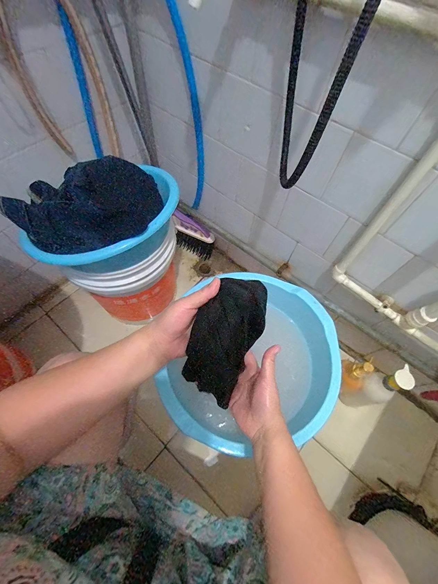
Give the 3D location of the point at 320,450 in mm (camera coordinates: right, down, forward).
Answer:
(308, 483, 775)

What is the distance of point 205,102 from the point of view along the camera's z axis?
596mm

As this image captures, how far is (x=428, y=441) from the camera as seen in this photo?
0.777 metres

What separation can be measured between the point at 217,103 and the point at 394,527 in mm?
1109

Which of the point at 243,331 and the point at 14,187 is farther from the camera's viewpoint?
the point at 14,187

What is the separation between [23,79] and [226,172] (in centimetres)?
46.7

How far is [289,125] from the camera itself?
0.472 meters

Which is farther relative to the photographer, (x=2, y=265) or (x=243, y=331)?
(x=2, y=265)

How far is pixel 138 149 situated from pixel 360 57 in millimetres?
640

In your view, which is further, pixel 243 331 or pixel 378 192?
pixel 378 192

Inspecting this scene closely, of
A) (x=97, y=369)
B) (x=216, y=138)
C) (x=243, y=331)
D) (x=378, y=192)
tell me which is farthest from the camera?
(x=216, y=138)

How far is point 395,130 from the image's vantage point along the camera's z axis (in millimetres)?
405

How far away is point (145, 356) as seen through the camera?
326 mm

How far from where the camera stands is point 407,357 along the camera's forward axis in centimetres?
67.0

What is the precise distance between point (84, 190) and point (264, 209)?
1.484 ft

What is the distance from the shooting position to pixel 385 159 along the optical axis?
44.1 centimetres

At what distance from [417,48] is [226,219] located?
22.83 inches

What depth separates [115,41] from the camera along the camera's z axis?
566 millimetres

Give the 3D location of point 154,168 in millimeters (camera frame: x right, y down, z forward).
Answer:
(-158, -302, 625)

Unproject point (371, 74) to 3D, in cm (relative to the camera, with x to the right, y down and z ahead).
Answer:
(22.5, -32.1, 37.5)

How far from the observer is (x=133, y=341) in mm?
319

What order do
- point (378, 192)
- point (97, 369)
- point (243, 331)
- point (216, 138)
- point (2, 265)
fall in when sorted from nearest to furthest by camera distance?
point (97, 369), point (243, 331), point (378, 192), point (216, 138), point (2, 265)

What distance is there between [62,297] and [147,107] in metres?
0.680
